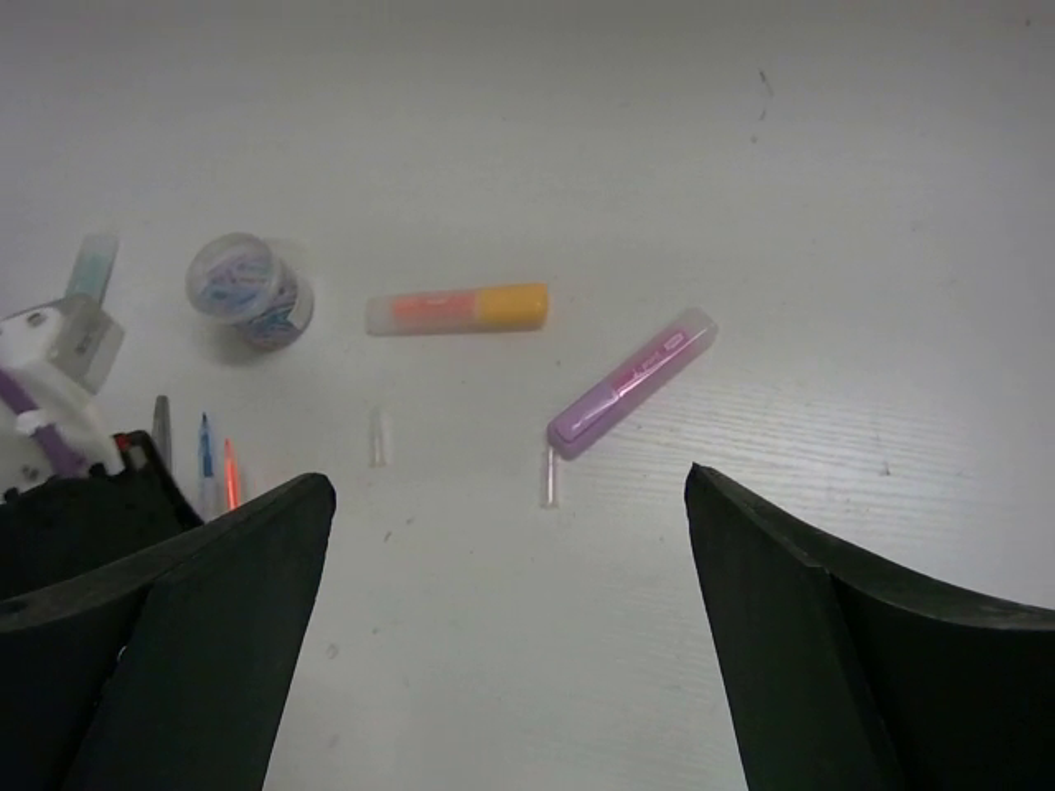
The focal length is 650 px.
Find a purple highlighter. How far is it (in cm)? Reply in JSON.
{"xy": [689, 333], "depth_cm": 38.3}
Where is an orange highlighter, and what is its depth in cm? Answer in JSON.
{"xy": [500, 308], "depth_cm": 40.1}
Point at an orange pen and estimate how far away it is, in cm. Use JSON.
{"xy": [228, 452], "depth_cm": 41.2}
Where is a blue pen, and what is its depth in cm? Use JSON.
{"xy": [210, 485], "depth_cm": 40.7}
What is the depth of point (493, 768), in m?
0.33
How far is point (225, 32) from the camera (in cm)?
53.9
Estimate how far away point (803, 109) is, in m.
0.44
